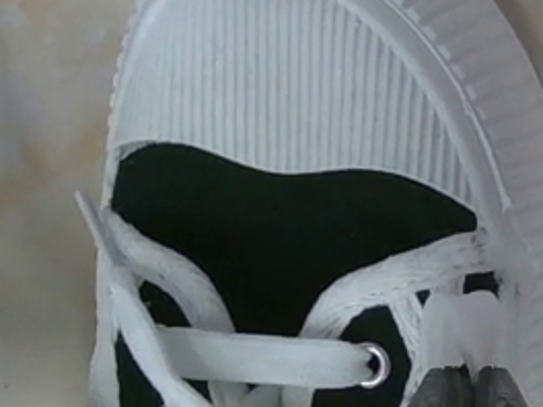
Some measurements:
Which has more distance from the camera: the spot at pixel x=151, y=72 or the spot at pixel x=56, y=391? the spot at pixel x=56, y=391
Distance of the spot at pixel x=383, y=235 from the lens? Measure in centimeters. about 16.7 centimeters
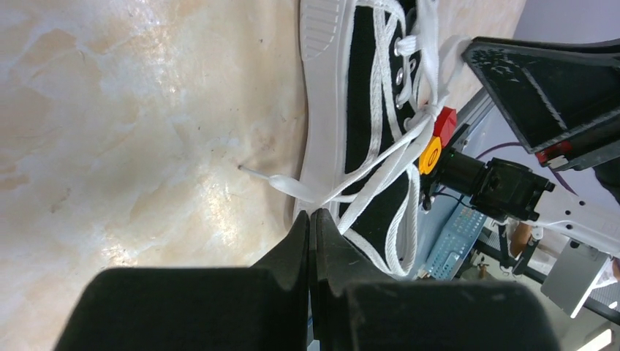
Which has more distance from the camera: the spot at pixel x=285, y=135 or the spot at pixel x=410, y=21? the spot at pixel x=285, y=135
Distance of the spot at pixel x=172, y=57 from the lens? Measure in centimeters. about 12.3 centimeters
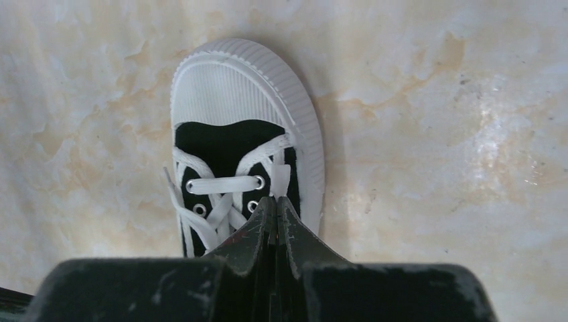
Distance of the spot at pixel x=100, y=178 from the lens? Measure in centimeters. about 27.3 centimeters
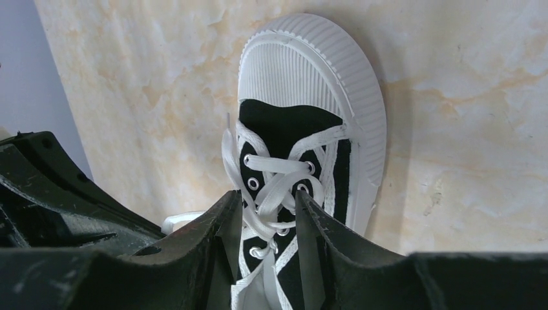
Distance of the spot at pixel x=192, y=172 from the lens? Measure in centimeters. about 32.9 centimeters
